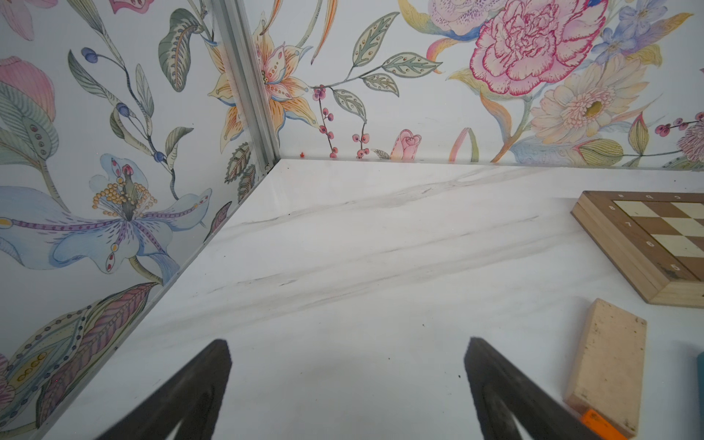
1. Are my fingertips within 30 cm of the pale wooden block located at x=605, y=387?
yes
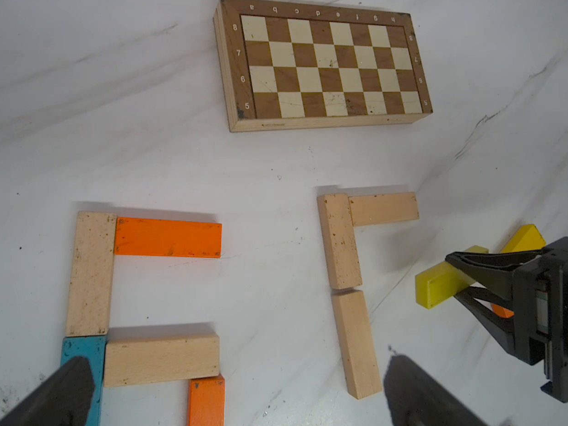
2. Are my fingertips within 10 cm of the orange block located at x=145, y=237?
no
